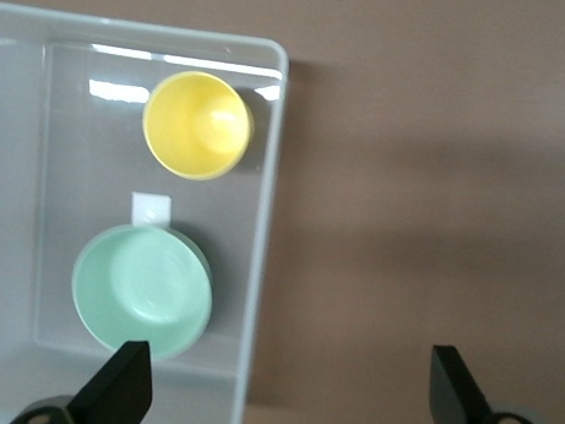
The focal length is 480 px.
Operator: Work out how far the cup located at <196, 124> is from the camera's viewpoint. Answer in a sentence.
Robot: The image puts the cup located at <196, 124> at a depth of 42 centimeters.
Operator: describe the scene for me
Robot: A translucent plastic bin sits on a brown surface, with a yellow cup, a mint green bowl and a small white square-looking item inside. The two black gripper fingers show at the bottom edge. The right side of the surface is bare apart from some soft shadows.
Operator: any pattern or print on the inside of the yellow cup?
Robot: No, it looks plain yellow with just a soft shine from the light.
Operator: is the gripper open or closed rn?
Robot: open
